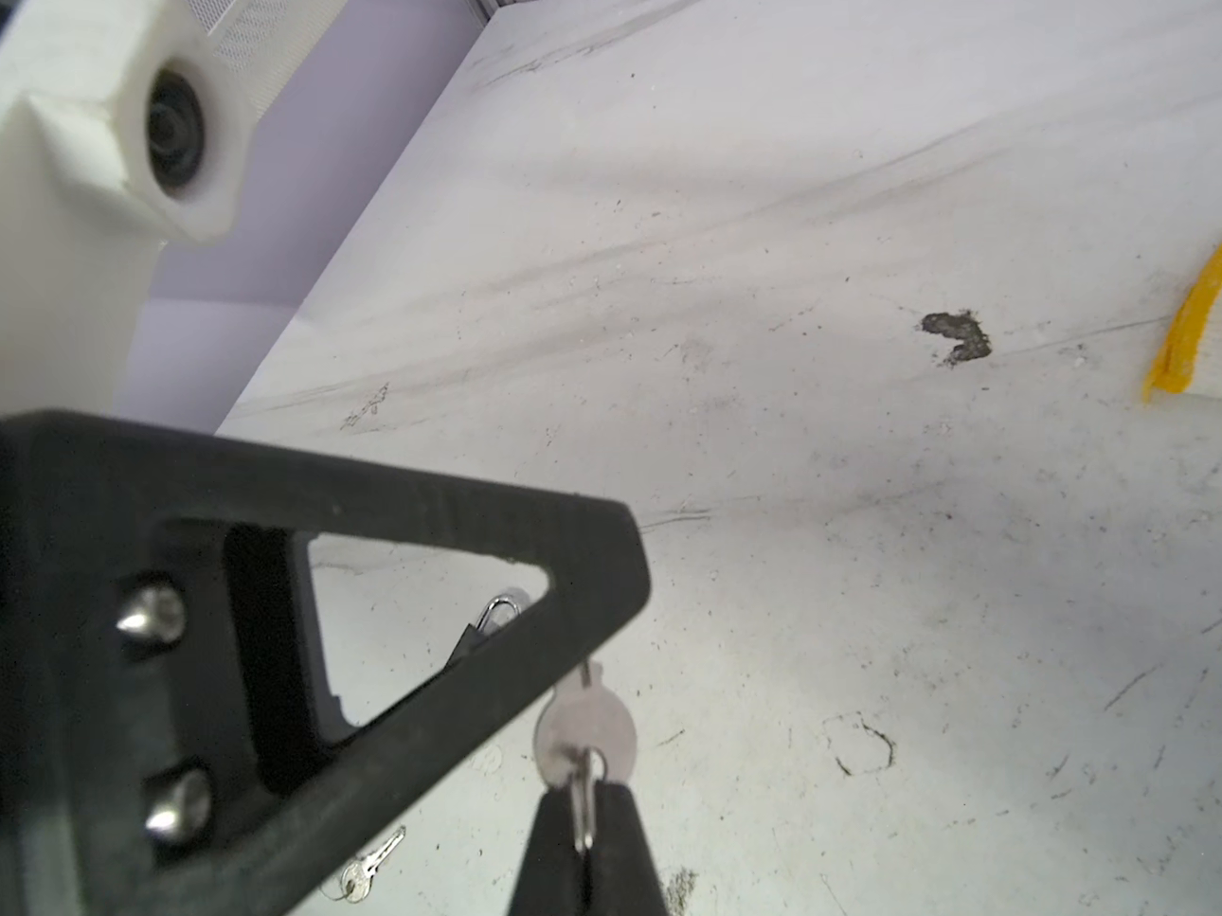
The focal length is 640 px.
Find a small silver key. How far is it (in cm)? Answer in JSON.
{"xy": [567, 716], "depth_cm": 9.8}
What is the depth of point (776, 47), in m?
0.421
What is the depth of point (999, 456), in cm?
25.2
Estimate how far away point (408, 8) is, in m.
0.633
